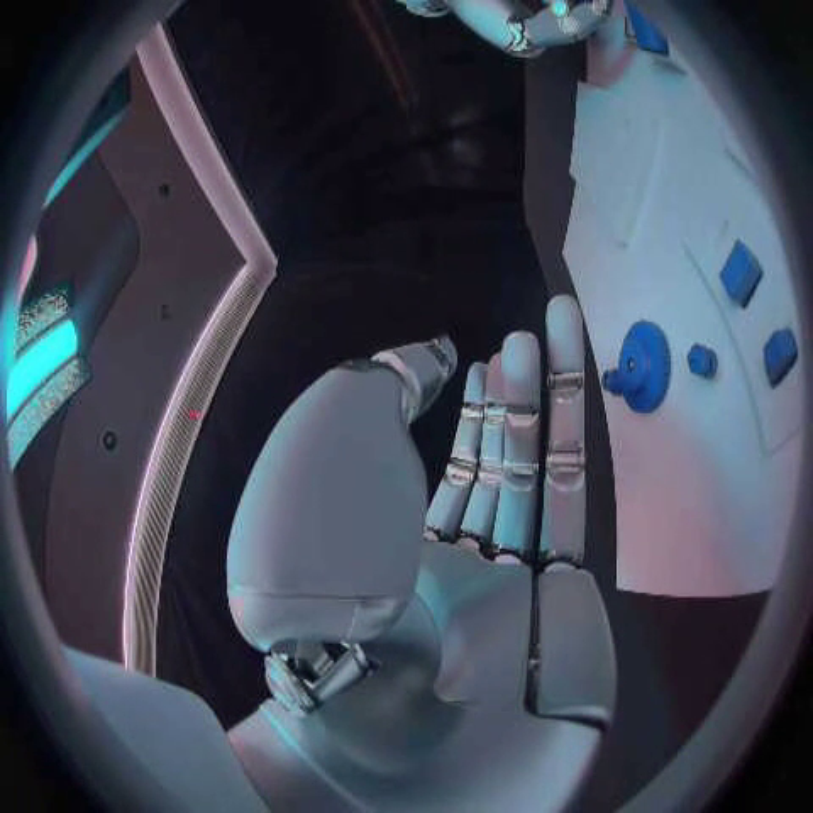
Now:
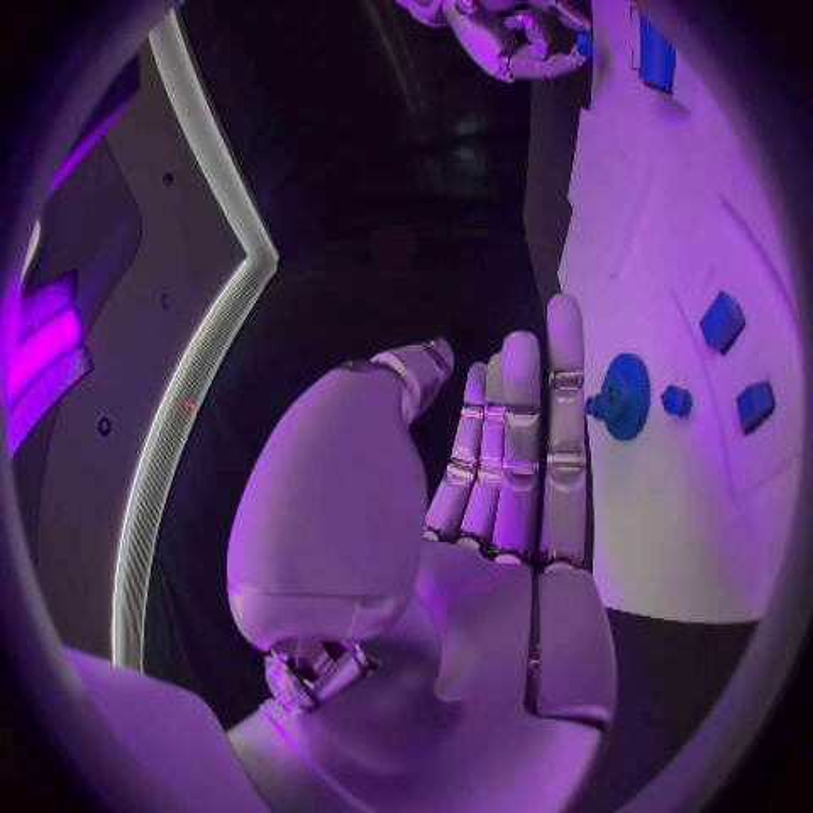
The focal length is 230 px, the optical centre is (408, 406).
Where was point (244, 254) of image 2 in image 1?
[243, 261]
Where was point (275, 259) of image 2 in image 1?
[274, 264]
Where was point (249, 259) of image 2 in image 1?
[249, 266]
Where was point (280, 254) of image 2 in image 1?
[279, 259]
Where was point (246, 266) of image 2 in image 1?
[245, 273]
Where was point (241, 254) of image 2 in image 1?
[240, 261]
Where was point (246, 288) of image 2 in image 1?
[246, 294]
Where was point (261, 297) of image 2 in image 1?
[262, 302]
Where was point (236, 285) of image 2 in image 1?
[236, 292]
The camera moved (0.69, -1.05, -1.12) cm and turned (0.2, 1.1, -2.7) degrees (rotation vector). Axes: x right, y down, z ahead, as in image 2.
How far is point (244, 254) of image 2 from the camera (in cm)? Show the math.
Same point in image 1: (243, 261)
Lens distortion: too large to triangulate
Depth by eye ≈ 111.2 cm
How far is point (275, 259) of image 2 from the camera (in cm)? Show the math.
Same point in image 1: (274, 264)
Lens distortion: too large to triangulate
Depth by eye ≈ 129.6 cm
